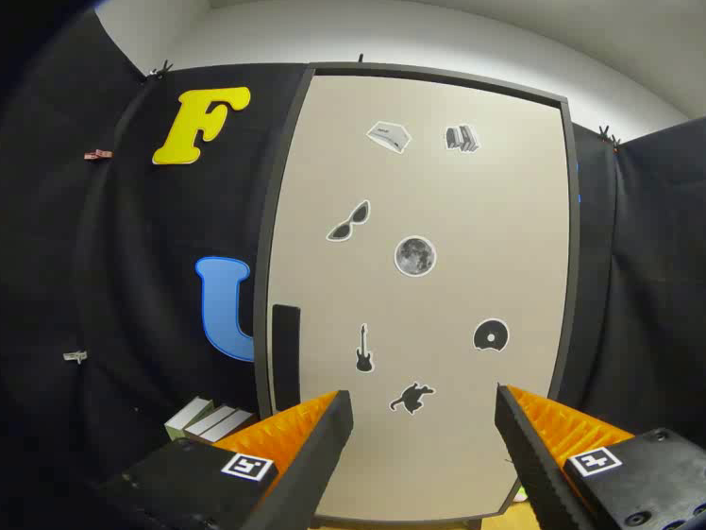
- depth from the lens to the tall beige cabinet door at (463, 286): 335 mm
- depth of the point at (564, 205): 318 mm
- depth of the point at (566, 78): 1187 mm
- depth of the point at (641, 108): 1113 mm
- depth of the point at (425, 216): 344 mm
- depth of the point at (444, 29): 1265 mm
